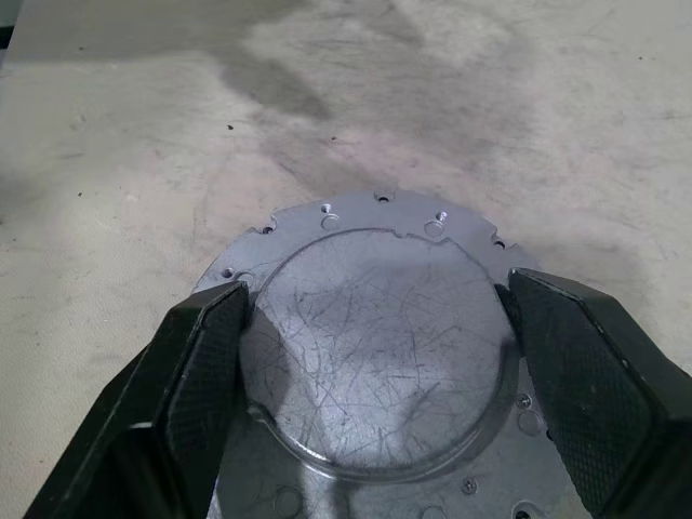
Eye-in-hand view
the point at <398, 273>-the point at <47, 327> closer to camera: The point at <398, 273>.
the point at <508, 398> distance from viewpoint: 89 millimetres.
depth of the point at <366, 96>: 188 millimetres.
depth at the point at <22, 241>: 146 millimetres.
the point at <47, 327> to the point at <558, 304> dist: 142 millimetres.
farther object (the point at <320, 44> | the point at <558, 304>): The point at <320, 44>.
